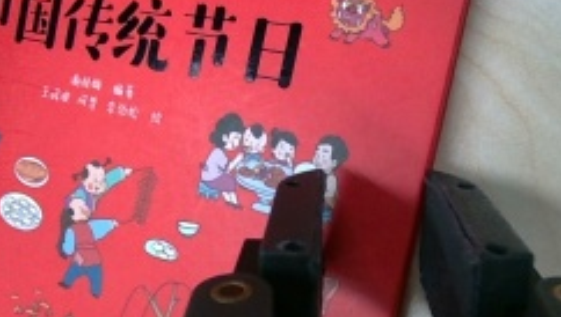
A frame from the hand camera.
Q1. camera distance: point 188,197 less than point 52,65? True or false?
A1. true

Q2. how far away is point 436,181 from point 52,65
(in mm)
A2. 114 mm

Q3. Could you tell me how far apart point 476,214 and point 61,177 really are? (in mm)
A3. 116 mm

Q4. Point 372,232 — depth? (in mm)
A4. 98 mm

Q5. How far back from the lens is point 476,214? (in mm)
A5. 76 mm

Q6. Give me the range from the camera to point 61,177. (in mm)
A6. 146 mm

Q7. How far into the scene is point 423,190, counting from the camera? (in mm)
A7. 95 mm

